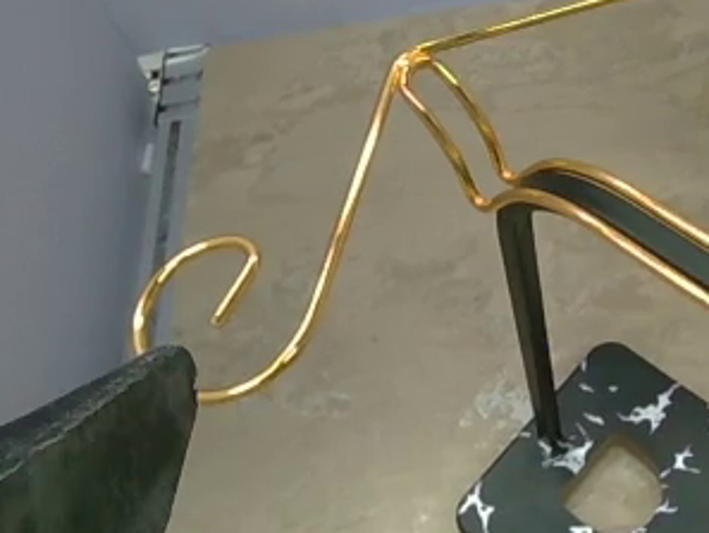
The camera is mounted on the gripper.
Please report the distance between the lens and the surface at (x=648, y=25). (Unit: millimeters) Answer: ~674 millimeters.
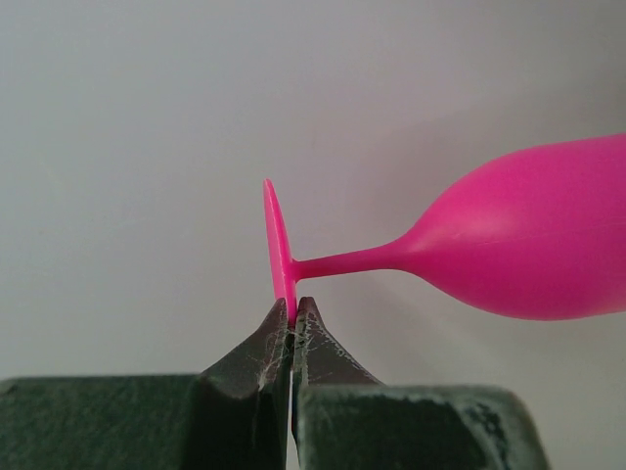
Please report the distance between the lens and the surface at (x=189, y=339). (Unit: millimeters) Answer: ~234 millimeters.
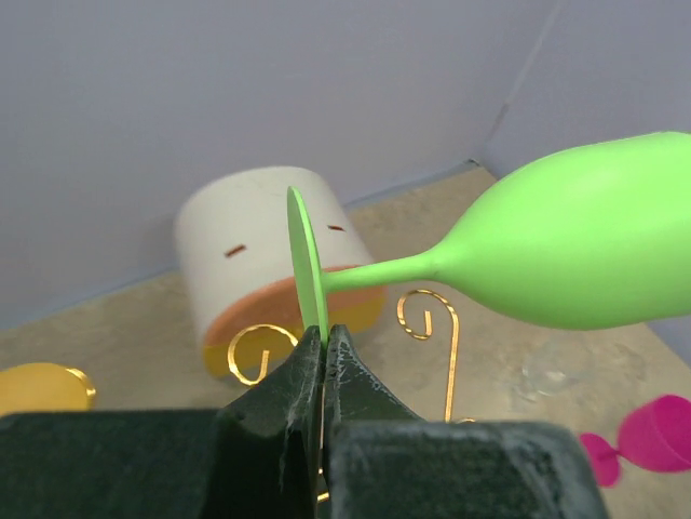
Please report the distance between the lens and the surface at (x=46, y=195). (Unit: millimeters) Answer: ~494 millimeters.
